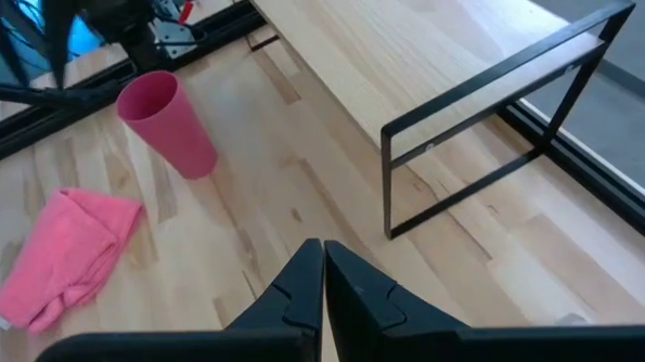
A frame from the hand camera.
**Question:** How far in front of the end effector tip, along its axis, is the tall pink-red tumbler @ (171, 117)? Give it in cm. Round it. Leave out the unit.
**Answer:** 30

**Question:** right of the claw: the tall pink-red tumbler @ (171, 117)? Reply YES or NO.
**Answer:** NO

